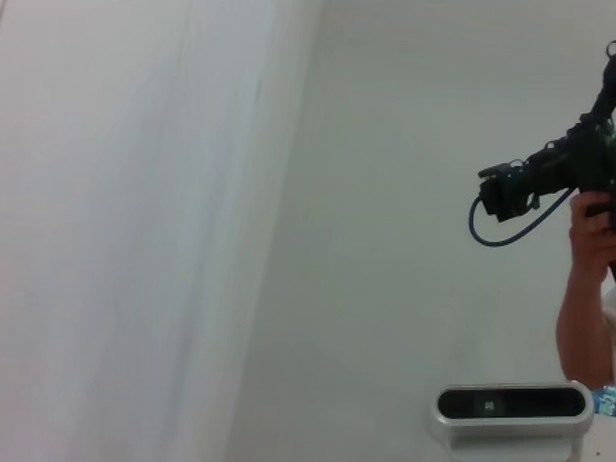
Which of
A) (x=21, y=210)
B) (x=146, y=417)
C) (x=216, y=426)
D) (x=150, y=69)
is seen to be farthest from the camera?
(x=216, y=426)

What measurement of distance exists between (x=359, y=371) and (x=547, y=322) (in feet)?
1.285

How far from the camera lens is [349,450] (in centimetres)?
163.9

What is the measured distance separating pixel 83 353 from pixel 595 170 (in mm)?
595

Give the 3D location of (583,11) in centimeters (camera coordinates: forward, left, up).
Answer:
(179.9, -58.4, 46.5)

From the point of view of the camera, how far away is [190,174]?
113.8 centimetres

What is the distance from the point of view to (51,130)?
0.760m

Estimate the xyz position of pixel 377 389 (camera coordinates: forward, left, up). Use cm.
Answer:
(166.0, -13.7, -31.6)

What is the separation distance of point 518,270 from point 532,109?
344mm

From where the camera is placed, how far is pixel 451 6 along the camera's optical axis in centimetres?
180.9

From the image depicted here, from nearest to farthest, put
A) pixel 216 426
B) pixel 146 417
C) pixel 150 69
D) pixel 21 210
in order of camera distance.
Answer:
pixel 21 210
pixel 150 69
pixel 146 417
pixel 216 426

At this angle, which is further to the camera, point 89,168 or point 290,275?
point 290,275

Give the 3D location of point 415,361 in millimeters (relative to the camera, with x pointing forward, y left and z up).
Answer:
(1667, -216, -262)

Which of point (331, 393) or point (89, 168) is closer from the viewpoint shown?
point (89, 168)

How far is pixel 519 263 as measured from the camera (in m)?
1.697

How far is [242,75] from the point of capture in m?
1.304

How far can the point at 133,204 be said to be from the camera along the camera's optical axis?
0.967 m

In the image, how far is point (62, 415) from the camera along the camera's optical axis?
2.900 feet

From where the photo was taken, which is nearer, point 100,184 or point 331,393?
point 100,184

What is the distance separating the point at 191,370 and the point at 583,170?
2.209ft

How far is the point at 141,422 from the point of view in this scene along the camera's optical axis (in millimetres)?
1126

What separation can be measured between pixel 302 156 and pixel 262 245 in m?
0.235

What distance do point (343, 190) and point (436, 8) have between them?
442 mm
